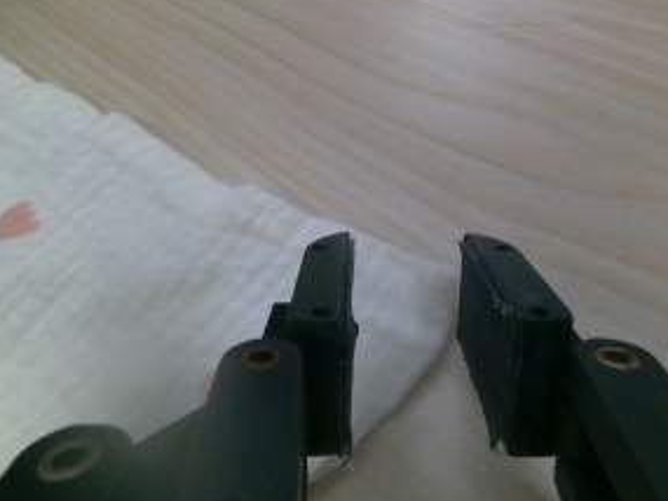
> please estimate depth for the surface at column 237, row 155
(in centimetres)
Estimated at 17.3 centimetres.
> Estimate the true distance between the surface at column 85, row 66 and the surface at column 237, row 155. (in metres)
Roughly 0.098 metres in a straight line.
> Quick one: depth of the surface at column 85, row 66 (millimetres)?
It's 220 millimetres away.
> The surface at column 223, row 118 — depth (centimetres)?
Around 18.4 centimetres.
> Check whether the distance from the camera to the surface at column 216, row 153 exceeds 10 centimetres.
yes
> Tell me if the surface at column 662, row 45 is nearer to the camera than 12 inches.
yes
